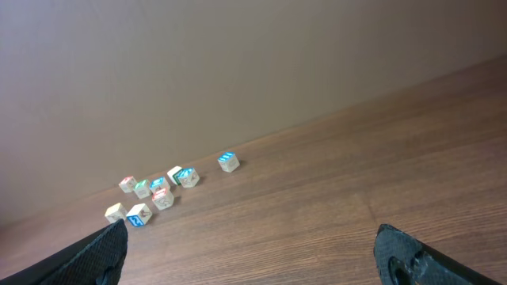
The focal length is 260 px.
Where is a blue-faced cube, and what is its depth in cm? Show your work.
Pixel: (139, 214)
Edge pixels: (131, 223), (148, 207)
Size in pixels = sqrt((148 - 131)^2 + (223 - 207)^2) = 23 px
Physical size: about 4.3 cm
Distance = focal length * physical size / size in pixels = 260 * 4.3 / 23 = 48.6 cm
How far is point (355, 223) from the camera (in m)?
0.310
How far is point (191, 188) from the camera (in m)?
0.547
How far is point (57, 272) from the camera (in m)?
0.062
